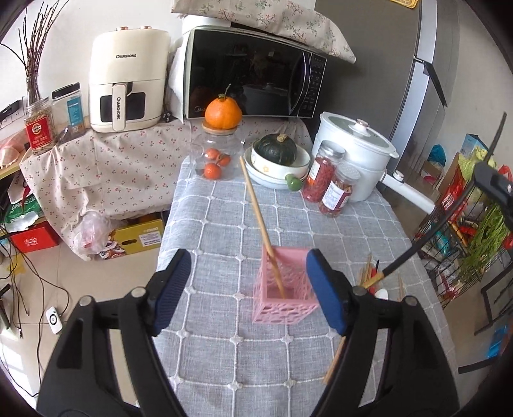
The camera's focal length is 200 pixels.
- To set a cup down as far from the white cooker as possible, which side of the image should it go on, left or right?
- Left.
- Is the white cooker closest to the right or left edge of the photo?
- Right.
